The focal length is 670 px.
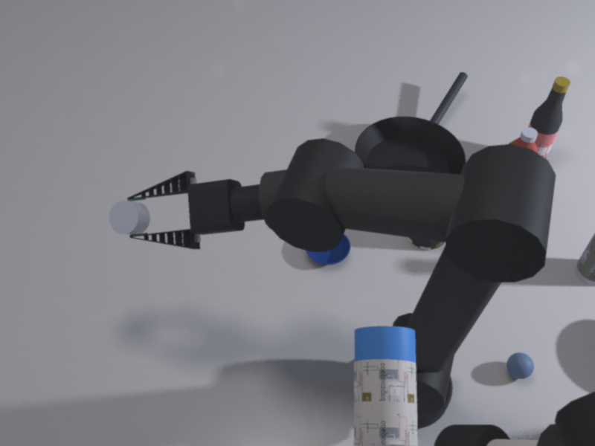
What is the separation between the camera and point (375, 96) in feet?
5.329

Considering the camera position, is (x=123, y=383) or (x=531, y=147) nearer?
(x=123, y=383)

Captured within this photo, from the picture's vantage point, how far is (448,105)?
1.531 metres

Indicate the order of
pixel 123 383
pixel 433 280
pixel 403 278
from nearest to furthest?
pixel 433 280 → pixel 123 383 → pixel 403 278

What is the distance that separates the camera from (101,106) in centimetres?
158.4

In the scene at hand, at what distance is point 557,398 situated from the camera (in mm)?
1142

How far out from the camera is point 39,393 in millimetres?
1131

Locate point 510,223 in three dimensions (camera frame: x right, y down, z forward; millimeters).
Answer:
(217, 0, 679)

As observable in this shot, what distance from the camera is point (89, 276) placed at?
4.206 ft

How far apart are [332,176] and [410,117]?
703 millimetres

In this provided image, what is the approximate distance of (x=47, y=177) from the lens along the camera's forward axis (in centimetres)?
144.0

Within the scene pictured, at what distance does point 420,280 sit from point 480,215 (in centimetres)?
60.8

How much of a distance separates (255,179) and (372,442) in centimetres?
78.2

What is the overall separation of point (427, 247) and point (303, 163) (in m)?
0.512

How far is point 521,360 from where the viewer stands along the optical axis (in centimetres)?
113.5

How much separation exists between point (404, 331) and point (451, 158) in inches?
29.53

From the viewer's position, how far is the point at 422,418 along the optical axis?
3.537ft

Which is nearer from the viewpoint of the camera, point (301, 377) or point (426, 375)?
point (426, 375)

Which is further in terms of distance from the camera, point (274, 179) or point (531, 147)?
point (531, 147)

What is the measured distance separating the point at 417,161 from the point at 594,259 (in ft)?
1.403

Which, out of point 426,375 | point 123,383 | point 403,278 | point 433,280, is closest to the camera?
point 433,280

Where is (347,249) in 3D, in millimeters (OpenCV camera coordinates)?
(99, 52, 1311)

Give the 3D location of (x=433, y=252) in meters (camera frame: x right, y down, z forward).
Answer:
(0.273, 0.059, 1.331)
